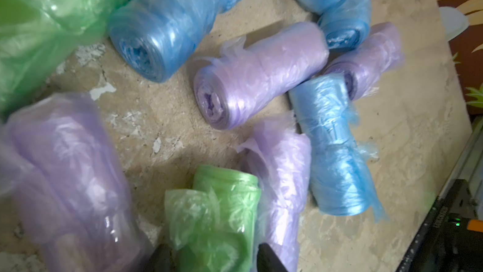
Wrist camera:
<question>Looking at the fingertips, which is closer: the green roll near column 212, row 212 or the blue roll near column 159, row 28?</question>
<answer>The green roll.</answer>
<question>If the hand keeps moving straight where it points, how far until the fingertips are level with the lilac roll near column 253, row 73?</question>
<answer>55 millimeters.</answer>
<question>sideways move needed to align with the lilac roll near column 253, row 73?</question>
<answer>21 millimeters right.</answer>
